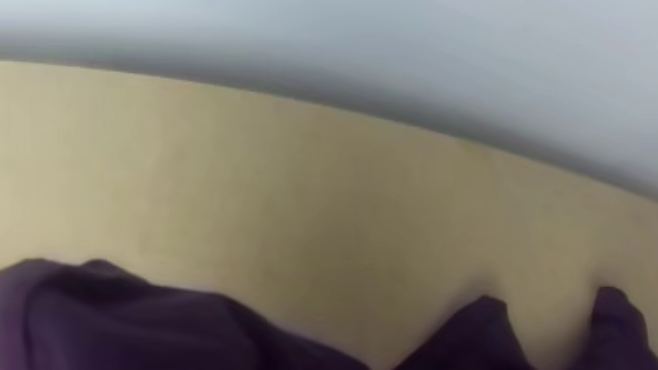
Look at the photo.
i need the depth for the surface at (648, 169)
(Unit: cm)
85 cm
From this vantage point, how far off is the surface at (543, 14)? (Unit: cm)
55 cm
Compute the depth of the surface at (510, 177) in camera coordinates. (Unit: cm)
54 cm
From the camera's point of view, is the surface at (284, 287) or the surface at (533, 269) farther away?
the surface at (533, 269)
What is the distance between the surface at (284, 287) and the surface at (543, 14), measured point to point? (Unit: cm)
41 cm
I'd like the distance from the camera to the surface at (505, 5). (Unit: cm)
54 cm
